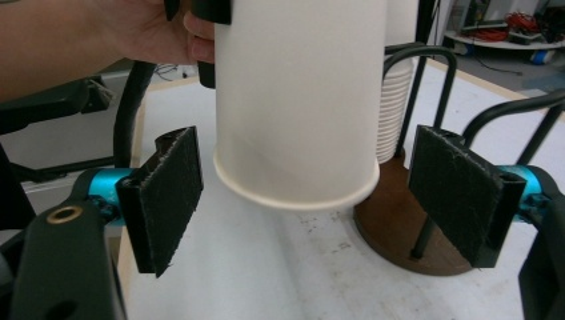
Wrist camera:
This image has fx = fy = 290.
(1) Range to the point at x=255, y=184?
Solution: 11.1 centimeters
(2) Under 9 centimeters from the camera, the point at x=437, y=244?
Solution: no
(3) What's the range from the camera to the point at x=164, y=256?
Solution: 8.0 centimeters
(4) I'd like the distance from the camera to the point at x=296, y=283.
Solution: 20.6 centimeters
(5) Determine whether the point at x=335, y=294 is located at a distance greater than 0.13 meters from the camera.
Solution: yes
